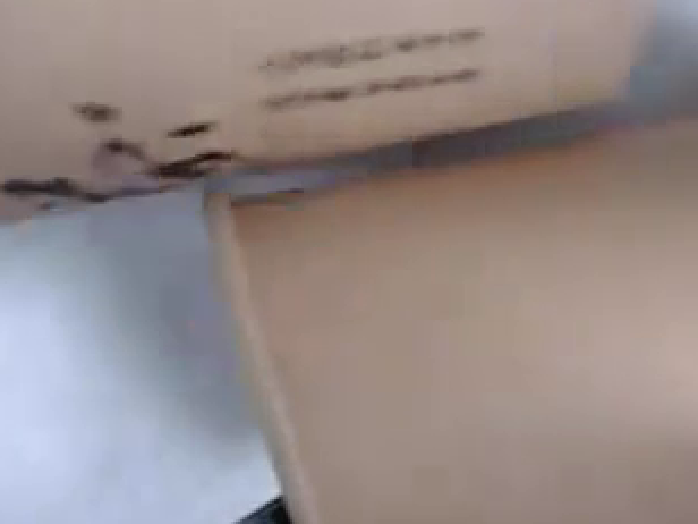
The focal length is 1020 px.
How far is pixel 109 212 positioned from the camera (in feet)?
0.544

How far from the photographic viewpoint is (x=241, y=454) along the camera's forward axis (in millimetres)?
178

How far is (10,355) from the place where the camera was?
176 millimetres

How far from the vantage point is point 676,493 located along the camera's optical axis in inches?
4.48

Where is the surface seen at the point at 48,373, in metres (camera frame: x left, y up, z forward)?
(0.051, -0.019, 0.176)

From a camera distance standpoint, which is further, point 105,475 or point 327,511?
point 105,475

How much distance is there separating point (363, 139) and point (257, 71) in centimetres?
2.0

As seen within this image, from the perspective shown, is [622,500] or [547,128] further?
[547,128]

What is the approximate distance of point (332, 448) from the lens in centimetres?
10.8

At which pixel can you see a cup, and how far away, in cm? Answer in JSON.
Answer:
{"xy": [617, 386], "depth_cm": 11.2}

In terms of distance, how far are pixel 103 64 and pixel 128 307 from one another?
0.070 metres

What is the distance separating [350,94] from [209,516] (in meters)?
0.095

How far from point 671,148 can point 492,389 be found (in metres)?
0.042

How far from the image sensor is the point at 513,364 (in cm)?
11.1

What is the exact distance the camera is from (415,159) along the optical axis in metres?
0.160

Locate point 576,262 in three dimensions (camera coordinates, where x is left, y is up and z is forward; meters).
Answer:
(-0.026, 0.000, 0.115)

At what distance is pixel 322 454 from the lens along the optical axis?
10.7 cm
